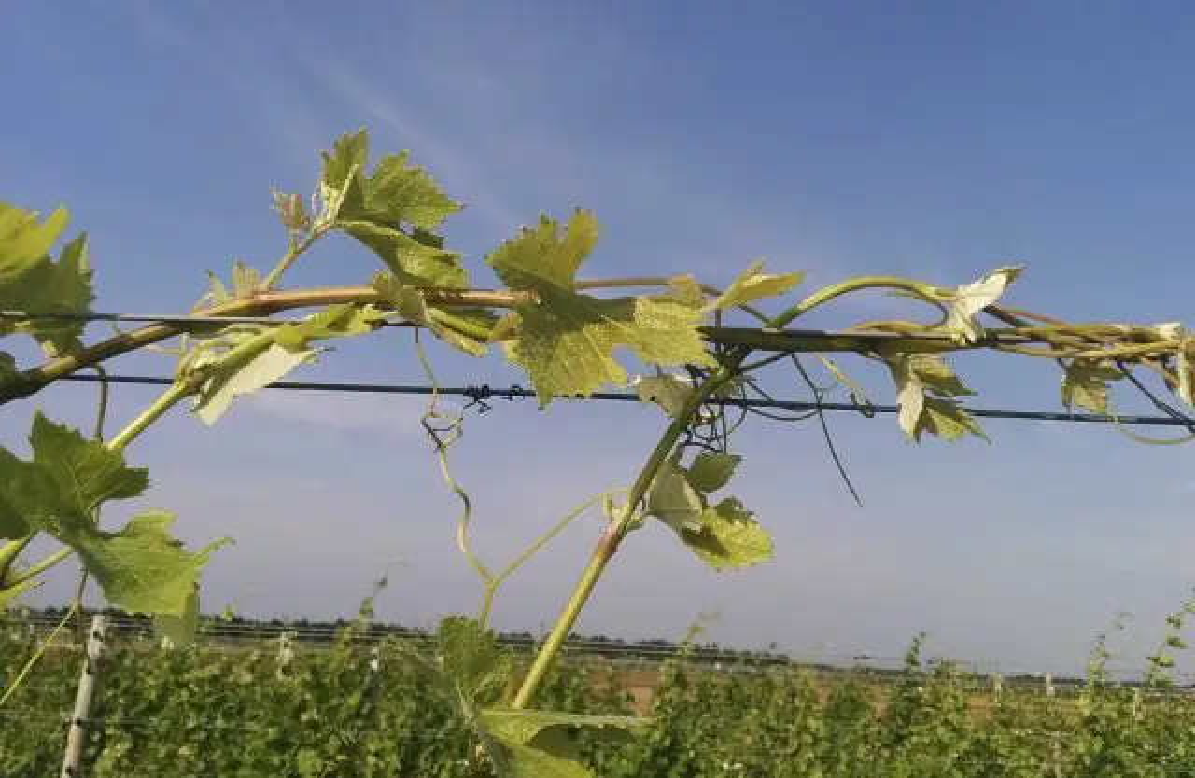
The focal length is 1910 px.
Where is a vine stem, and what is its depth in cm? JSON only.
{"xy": [613, 538], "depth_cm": 96.7}
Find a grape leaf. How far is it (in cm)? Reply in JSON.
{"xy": [585, 319], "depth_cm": 91.9}
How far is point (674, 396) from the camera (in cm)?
102.1
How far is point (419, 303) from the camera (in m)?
0.978
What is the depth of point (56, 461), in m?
0.882
